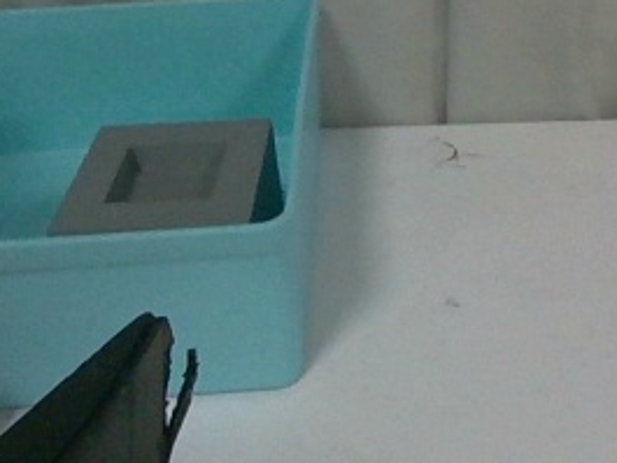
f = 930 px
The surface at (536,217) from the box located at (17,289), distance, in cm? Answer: 27.9cm
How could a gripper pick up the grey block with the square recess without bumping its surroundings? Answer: Come down from above and grip it by opposite sides, staying clear of the surrounding walls, then lift it straight up.
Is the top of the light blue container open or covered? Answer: Open, with no lid
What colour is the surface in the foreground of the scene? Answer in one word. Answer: White
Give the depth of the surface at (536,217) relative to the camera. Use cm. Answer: 52.6cm
